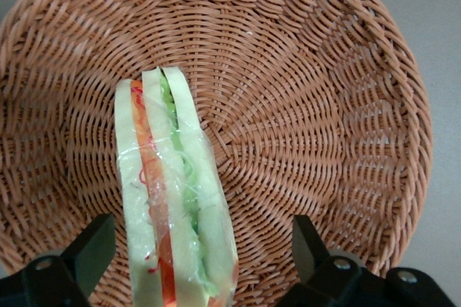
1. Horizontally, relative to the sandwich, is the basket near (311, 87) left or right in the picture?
right
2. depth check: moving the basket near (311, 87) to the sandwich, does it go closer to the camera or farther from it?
closer
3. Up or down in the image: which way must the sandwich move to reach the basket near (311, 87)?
up
